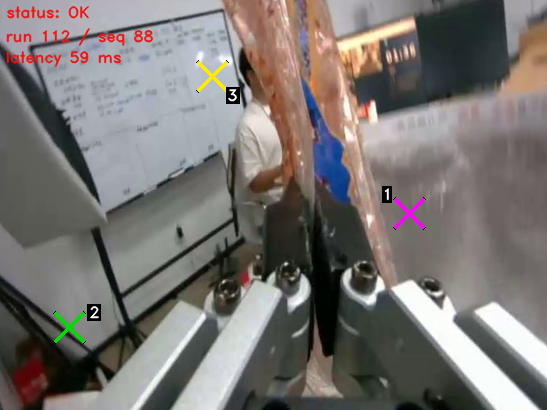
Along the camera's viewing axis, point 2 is 244 cm out.
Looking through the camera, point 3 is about 297 cm away.
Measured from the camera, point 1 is 39 cm away.
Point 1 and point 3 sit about 286 cm from each other.
